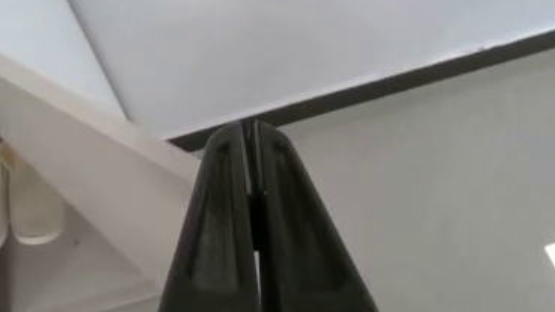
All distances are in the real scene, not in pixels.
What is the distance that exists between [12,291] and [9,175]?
301 mm

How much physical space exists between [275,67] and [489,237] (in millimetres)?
556

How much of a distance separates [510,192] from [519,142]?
0.398 ft

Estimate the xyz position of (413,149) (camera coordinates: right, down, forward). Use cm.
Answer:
(29.2, -1.3, 113.3)

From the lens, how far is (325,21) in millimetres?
879

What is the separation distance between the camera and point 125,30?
2.415 feet

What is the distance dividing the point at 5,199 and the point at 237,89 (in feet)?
1.56

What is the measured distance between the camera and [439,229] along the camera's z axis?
1063mm

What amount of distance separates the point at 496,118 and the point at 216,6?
72.3 centimetres

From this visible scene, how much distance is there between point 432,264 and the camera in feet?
3.40

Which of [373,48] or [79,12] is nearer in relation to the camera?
[79,12]

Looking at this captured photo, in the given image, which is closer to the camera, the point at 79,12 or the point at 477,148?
the point at 79,12

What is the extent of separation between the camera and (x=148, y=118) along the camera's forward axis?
946mm

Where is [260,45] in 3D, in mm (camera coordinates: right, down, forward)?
(-35, -194, 878)

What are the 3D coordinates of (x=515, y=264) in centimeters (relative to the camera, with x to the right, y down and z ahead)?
(46.2, 21.5, 103.8)

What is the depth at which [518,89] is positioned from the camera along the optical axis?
47.16 inches

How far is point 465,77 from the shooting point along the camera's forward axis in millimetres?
1205

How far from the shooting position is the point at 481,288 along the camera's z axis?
1020mm

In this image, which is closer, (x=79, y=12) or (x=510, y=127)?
(x=79, y=12)

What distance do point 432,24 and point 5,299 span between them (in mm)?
951

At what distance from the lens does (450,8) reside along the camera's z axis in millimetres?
971
